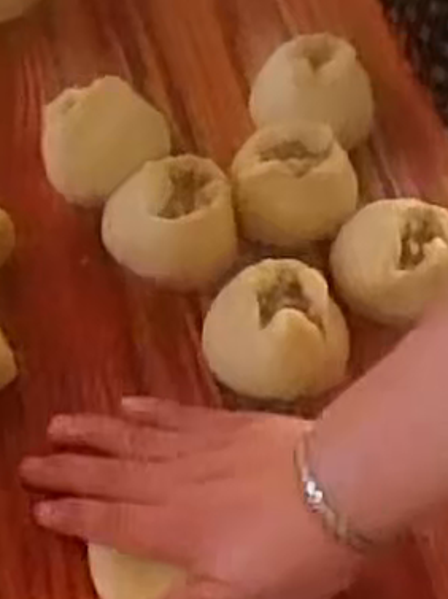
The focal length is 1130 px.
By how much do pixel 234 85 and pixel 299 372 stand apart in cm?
24.5

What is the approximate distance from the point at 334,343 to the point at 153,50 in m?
0.280

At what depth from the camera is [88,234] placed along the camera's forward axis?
671 mm

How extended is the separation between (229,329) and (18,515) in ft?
0.475

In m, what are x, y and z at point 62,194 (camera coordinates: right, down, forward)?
(-0.095, -0.062, 0.663)

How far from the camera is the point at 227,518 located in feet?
1.770

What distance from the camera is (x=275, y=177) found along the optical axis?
63.9 cm

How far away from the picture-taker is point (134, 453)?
1.880 ft

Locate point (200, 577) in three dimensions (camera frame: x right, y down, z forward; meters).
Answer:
(-0.011, 0.130, 0.532)

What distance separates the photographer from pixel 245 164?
0.645m

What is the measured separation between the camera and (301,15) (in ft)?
2.729

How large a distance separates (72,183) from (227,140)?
11.8 cm

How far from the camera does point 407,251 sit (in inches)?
24.42

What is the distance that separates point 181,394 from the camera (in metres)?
0.632

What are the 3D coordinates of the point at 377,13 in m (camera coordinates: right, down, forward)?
(0.111, -0.208, 0.810)

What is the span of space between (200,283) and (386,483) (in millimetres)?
196

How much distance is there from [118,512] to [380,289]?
0.622 ft

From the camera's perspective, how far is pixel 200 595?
52.6cm
